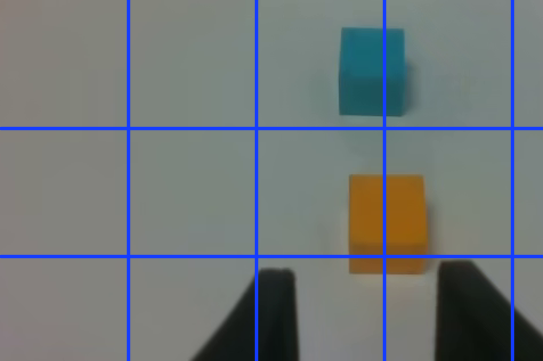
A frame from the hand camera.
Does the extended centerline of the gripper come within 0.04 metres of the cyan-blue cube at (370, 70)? No
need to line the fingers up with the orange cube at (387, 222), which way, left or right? Right
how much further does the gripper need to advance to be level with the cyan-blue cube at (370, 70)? About 0.289 metres
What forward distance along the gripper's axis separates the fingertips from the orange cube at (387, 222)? About 0.204 metres
